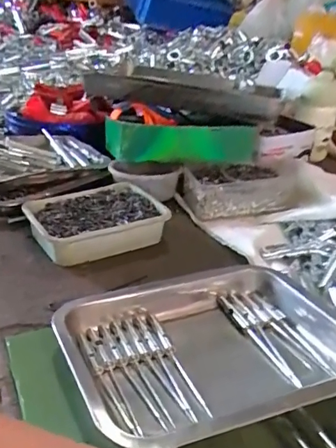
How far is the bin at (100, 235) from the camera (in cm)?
63.7
